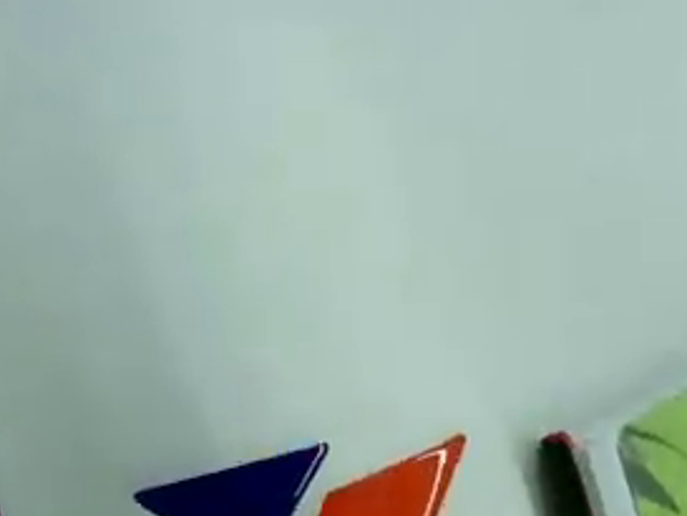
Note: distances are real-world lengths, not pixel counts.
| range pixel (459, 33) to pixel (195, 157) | 122 mm. |
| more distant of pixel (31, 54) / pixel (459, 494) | Pixel (31, 54). |
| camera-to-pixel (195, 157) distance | 179 mm. |
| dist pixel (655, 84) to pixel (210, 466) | 250 mm. |
